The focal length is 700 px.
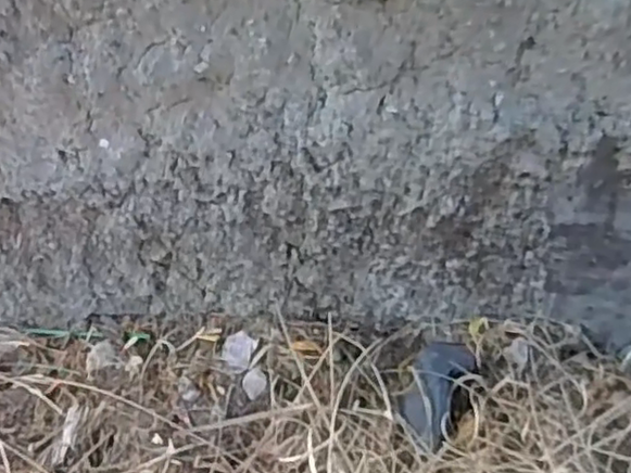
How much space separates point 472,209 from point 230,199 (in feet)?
1.340

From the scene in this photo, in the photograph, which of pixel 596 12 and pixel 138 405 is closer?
pixel 596 12

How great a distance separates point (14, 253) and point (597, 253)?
102.9 cm

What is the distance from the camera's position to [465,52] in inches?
41.72

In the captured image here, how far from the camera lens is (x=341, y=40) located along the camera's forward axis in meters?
1.028

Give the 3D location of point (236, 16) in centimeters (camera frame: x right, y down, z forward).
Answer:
(-11.6, -32.4, 100.1)

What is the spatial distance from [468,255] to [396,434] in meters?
0.331

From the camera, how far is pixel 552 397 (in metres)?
1.225

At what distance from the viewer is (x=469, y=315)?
4.376 ft

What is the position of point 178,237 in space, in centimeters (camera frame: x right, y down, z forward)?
(-24.1, 0.1, 121.1)

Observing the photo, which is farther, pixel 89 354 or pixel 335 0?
pixel 89 354

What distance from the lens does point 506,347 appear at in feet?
4.217

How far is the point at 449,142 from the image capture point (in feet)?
3.710

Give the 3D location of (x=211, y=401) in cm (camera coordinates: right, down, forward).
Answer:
(-18.0, 28.1, 120.3)

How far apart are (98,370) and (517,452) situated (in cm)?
71.3

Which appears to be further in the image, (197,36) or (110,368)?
(110,368)

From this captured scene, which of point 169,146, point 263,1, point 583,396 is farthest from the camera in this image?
point 583,396

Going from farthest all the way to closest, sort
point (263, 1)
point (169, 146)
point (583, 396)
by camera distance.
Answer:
point (583, 396) → point (169, 146) → point (263, 1)

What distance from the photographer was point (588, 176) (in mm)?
1192

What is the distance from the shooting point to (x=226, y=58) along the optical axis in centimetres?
103.6

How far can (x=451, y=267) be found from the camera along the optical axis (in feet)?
4.212

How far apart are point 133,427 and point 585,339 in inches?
33.18

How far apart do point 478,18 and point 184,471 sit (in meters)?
0.826
